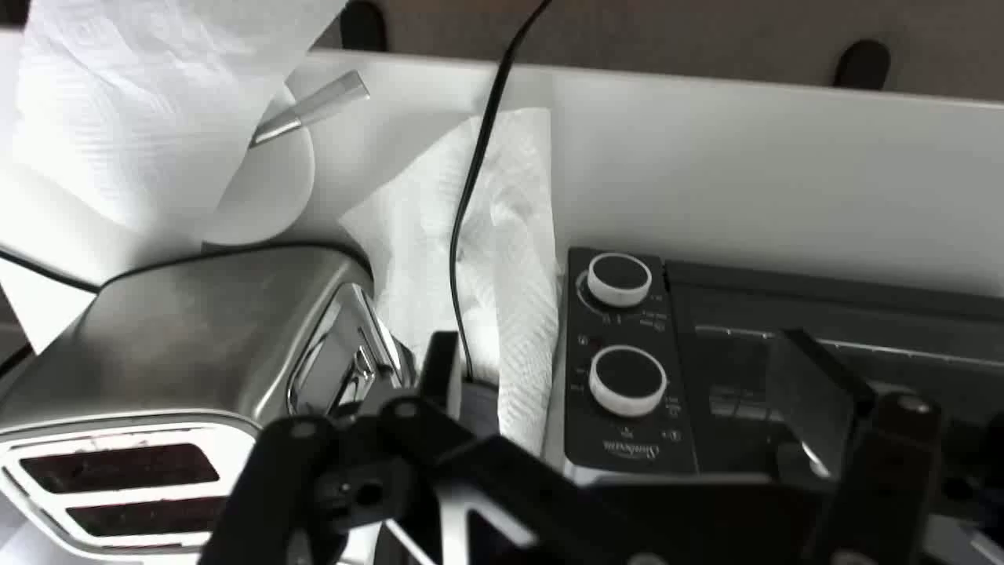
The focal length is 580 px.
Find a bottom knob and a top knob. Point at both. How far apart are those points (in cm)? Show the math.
Bottom knob: at (619, 280), depth ≈ 38.2 cm
Top knob: at (627, 381), depth ≈ 31.6 cm
Offset across the image ≈ 5.7 cm
Depth offset = 38.2 - 31.6 = 6.6 cm
Straight-line distance = √(offset across the image² + depth offset²) = √(5.7² + 6.6²) = 8.7 cm
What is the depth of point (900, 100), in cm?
38.3
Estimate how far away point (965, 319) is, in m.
0.409
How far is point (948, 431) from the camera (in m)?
0.110
